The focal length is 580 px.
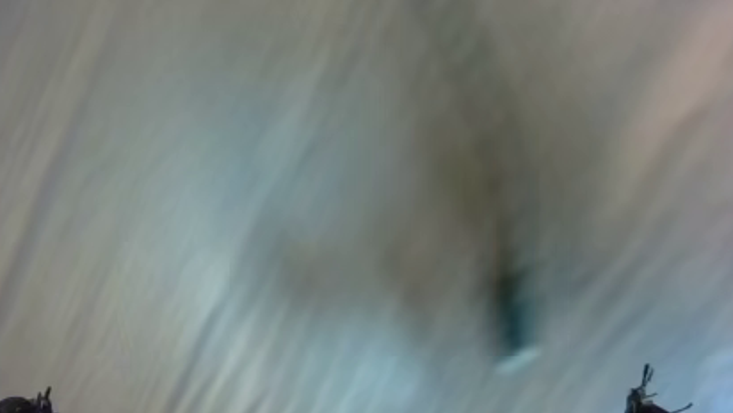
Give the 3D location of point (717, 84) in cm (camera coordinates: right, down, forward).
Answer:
(12.9, -4.5, 21.9)

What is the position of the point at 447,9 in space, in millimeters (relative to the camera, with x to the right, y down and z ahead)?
(30, -74, 221)

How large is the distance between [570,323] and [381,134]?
10.2 centimetres

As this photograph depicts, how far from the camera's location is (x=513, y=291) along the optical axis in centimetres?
22.5

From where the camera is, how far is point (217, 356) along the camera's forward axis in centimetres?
22.9

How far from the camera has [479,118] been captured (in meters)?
0.222

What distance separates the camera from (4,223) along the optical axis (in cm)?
23.0

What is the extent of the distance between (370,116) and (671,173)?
0.115 meters

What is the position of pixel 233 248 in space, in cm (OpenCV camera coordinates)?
(-5.3, 1.7, 22.7)

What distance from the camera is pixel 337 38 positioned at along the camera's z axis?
0.730ft

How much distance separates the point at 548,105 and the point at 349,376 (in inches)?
5.10

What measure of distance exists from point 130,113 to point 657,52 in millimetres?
203

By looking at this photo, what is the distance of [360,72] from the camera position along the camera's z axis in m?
0.223

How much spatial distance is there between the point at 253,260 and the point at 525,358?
113 mm

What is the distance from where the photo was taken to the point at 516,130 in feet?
0.728

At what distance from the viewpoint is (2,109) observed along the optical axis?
228 mm

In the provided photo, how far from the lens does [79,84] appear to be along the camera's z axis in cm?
22.6

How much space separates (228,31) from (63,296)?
127 mm
